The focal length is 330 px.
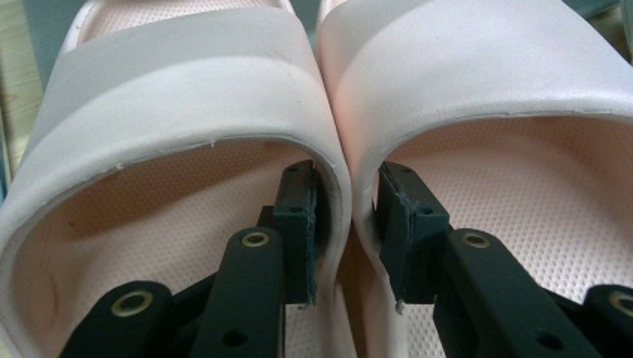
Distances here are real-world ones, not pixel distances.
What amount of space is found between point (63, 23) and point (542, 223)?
32.4 cm

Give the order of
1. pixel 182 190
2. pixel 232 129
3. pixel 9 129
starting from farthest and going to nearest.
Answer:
pixel 9 129, pixel 182 190, pixel 232 129

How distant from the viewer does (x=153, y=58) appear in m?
0.102

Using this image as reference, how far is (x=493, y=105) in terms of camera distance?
84mm

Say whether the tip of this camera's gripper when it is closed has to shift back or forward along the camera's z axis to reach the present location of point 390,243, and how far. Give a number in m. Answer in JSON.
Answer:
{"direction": "back", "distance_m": 0.025}

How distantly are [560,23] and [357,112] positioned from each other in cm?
7.3

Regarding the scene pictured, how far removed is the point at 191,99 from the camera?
89 mm

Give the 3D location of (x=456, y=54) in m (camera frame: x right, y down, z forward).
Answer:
(0.042, -0.038, 0.097)

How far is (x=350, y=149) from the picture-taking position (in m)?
0.101

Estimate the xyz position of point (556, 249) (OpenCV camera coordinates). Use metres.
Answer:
(0.102, 0.030, 0.137)

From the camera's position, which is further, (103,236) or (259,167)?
(259,167)

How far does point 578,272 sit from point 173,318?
15.0 centimetres

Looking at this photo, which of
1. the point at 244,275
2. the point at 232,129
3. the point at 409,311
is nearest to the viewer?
the point at 244,275

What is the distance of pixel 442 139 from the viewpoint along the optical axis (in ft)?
0.553

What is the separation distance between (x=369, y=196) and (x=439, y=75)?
41 mm

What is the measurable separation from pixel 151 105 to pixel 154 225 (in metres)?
0.076

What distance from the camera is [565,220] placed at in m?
0.144

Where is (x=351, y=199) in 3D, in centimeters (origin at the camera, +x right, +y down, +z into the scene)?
(1.0, 0.6, 9.5)

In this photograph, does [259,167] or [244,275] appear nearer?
[244,275]

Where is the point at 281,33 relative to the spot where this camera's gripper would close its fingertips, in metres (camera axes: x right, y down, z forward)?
(-0.024, -0.066, 0.017)

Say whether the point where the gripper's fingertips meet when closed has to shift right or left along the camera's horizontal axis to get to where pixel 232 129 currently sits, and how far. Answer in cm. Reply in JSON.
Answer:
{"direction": "left", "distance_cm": 3.1}

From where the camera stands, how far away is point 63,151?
0.081 metres

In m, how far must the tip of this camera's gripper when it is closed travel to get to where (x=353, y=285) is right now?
0.035

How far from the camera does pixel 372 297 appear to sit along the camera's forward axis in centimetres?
11.2

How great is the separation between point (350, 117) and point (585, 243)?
116 mm

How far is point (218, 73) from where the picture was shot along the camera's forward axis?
9.6cm

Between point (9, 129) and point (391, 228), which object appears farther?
point (9, 129)
